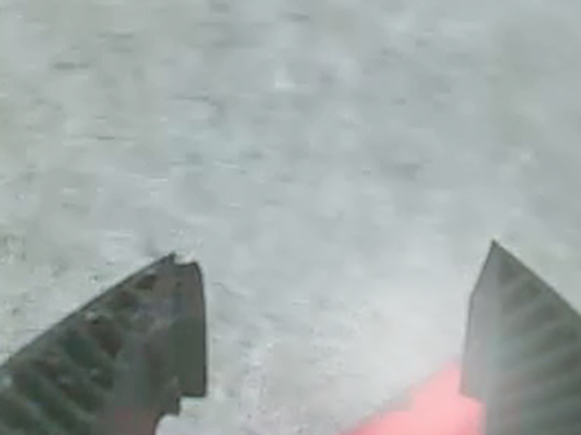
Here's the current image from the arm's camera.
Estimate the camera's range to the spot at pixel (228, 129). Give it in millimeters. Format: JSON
{"value_mm": 279}
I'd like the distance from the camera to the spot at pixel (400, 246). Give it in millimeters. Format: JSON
{"value_mm": 296}
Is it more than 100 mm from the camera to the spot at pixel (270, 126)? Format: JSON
{"value": true}
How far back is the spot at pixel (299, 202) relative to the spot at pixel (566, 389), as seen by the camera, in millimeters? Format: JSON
{"value_mm": 180}
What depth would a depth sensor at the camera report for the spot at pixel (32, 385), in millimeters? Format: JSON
{"value_mm": 108}
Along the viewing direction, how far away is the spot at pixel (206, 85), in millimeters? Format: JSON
{"value_mm": 275}
